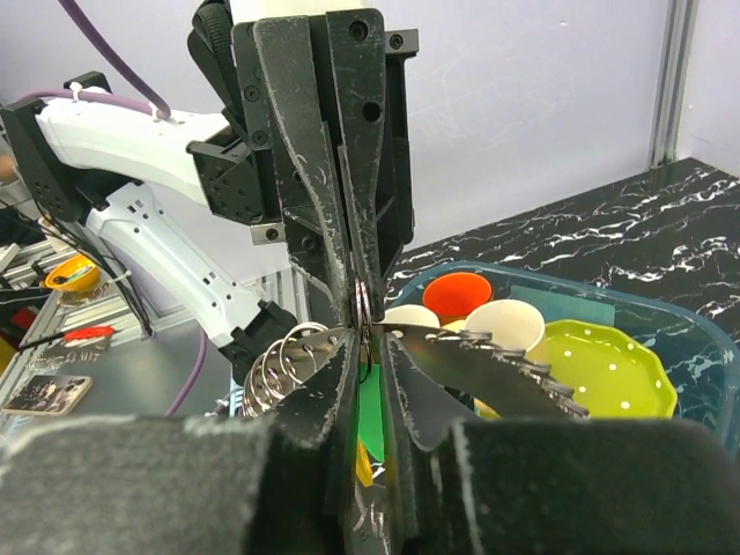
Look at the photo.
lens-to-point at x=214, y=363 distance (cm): 70.5
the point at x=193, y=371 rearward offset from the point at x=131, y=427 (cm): 64.4
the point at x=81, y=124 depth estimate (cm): 36.9
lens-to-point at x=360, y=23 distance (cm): 17.4
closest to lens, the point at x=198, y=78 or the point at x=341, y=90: point at x=341, y=90
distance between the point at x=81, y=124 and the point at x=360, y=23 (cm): 30.8
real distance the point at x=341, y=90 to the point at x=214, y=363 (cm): 61.8
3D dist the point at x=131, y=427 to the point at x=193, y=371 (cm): 70.3
